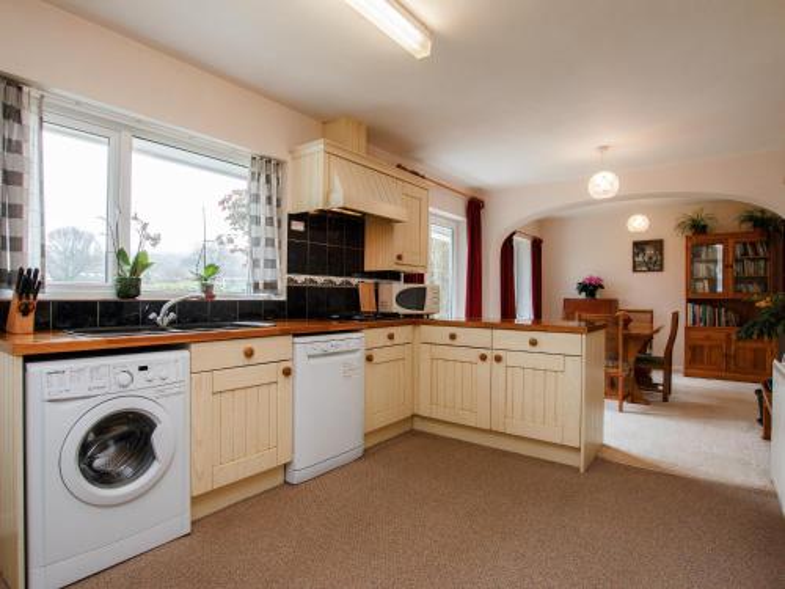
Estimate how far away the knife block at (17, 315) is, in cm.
182.9
